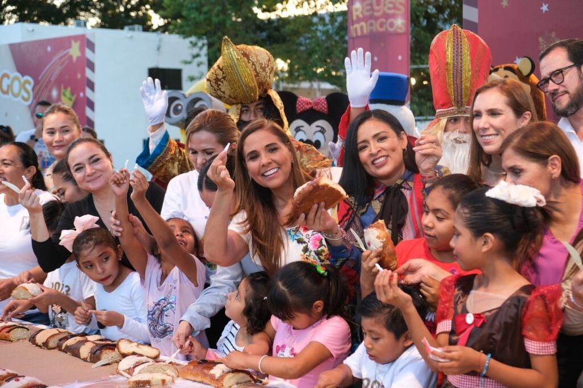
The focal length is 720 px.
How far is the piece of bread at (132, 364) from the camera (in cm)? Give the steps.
Edge pixels: (119, 374), (145, 356)
Physical size ≈ 13.1 cm
Apparent size = √((145 − 119)² + (374 − 356)²) = 32 px
Depth = focal length × physical size ÷ apparent size = 720 × 13.1 ÷ 32 = 294.8 cm
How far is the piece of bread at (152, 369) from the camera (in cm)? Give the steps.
Edge pixels: (135, 368), (178, 371)
Physical size ≈ 17.6 cm
Apparent size = √((178 − 135)² + (371 − 368)²) = 43 px
Depth = focal length × physical size ÷ apparent size = 720 × 17.6 ÷ 43 = 294.7 cm
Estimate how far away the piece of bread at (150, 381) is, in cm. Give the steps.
Edge pixels: (127, 381), (172, 378)
Physical size ≈ 17.6 cm
Apparent size = √((172 − 127)² + (381 − 378)²) = 45 px
Depth = focal length × physical size ÷ apparent size = 720 × 17.6 ÷ 45 = 281.6 cm
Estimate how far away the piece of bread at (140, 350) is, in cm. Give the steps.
Edge pixels: (116, 346), (159, 351)
Physical size ≈ 19.4 cm
Apparent size = √((159 − 116)² + (351 − 346)²) = 43 px
Depth = focal length × physical size ÷ apparent size = 720 × 19.4 ÷ 43 = 324.8 cm
